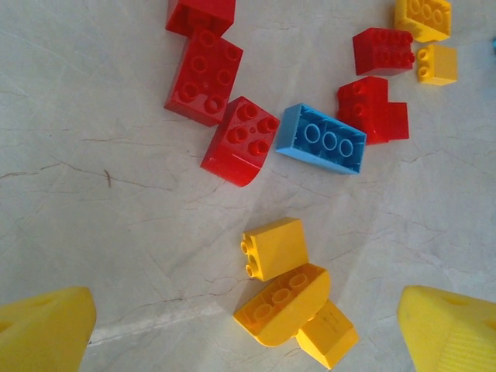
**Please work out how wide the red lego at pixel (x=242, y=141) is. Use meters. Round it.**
Approximately 0.03 meters

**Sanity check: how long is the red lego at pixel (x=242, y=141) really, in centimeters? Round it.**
Approximately 5 centimeters

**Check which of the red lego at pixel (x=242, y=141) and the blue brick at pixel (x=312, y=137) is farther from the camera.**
The blue brick

